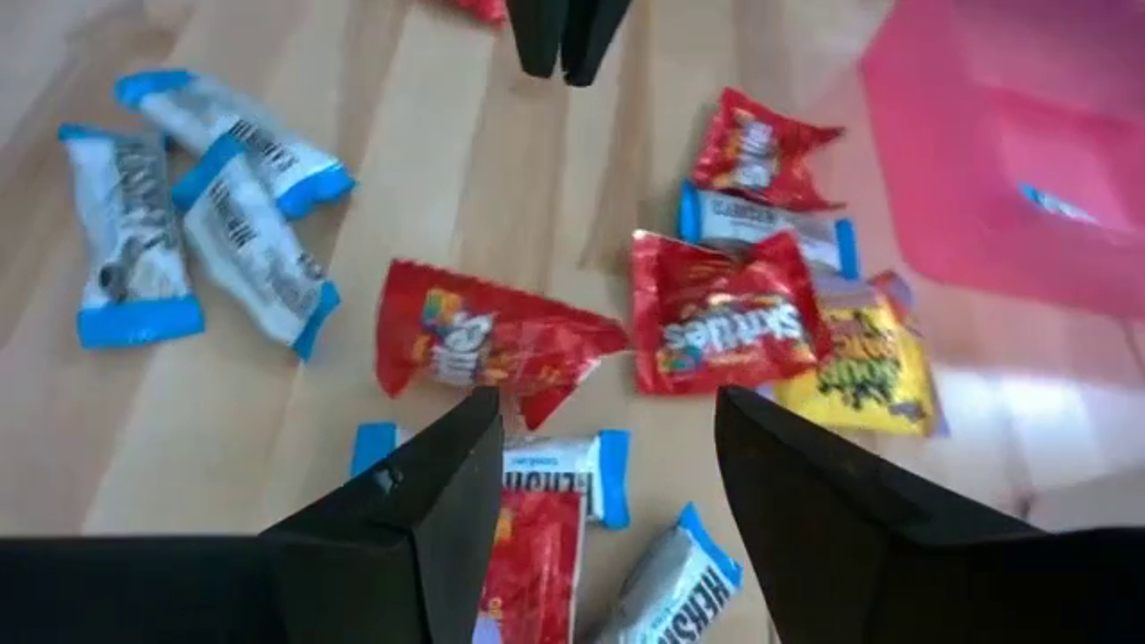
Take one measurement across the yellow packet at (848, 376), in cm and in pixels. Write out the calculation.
Physical span: about 5.9 cm
Edges: (825, 291), (863, 428)
Span in pixels = sqrt((863 - 825)^2 + (428 - 291)^2) = 142 px
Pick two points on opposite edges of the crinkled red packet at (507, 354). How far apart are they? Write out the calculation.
Physical span: about 6.0 cm
Edges: (378, 322), (588, 375)
Span in pixels = sqrt((588 - 378)^2 + (375 - 322)^2) = 217 px
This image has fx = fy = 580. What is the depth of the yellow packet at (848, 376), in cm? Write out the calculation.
Depth = focal length * physical span / span in pixels = 580 * 5.9 / 142 = 24.1 cm
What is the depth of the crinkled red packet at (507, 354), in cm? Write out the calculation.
Depth = focal length * physical span / span in pixels = 580 * 6.0 / 217 = 16.0 cm
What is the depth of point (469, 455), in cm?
7.5
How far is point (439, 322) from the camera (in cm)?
15.6
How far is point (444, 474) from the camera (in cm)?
6.8
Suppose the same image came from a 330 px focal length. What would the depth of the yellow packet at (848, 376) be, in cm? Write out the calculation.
Depth = focal length * physical span / span in pixels = 330 * 5.9 / 142 = 13.7 cm
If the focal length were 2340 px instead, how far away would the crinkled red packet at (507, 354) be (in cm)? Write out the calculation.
Depth = focal length * physical span / span in pixels = 2340 * 6.0 / 217 = 64.7 cm
